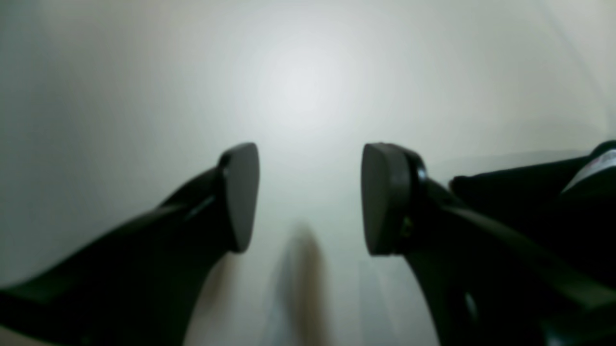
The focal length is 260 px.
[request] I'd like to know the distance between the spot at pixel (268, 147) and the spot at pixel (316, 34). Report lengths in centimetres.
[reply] Around 9.9 centimetres
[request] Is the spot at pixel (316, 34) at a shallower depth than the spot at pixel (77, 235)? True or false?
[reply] False
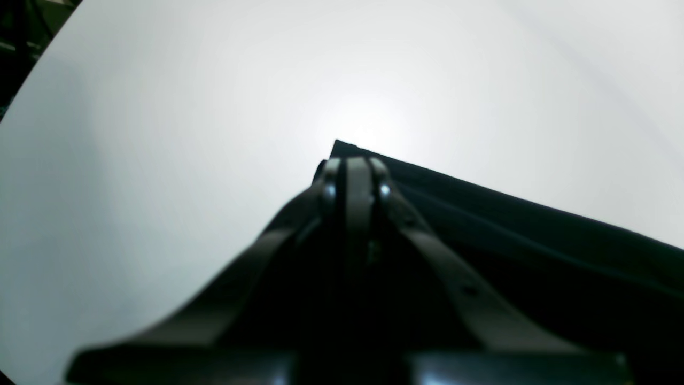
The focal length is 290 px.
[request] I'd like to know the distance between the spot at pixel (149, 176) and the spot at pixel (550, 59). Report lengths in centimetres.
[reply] Around 35.5 centimetres
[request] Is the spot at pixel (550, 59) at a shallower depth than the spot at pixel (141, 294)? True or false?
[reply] False
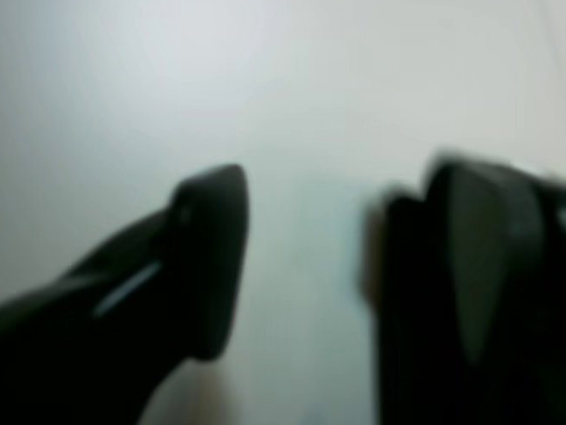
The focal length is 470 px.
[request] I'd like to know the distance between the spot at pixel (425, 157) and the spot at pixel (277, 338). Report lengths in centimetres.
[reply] Around 12.3 centimetres
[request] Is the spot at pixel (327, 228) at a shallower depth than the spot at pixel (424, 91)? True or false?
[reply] True
